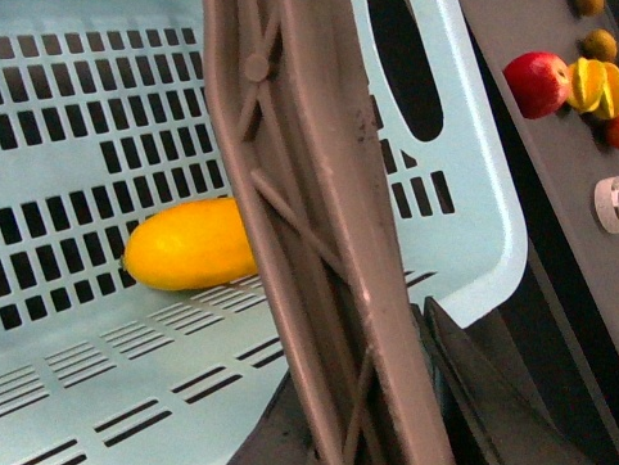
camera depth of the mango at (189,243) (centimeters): 29.5
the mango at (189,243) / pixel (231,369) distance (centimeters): 10.5
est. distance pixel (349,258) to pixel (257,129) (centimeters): 2.4
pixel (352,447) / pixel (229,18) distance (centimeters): 6.1
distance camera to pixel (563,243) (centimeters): 66.9
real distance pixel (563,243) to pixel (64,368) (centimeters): 61.5
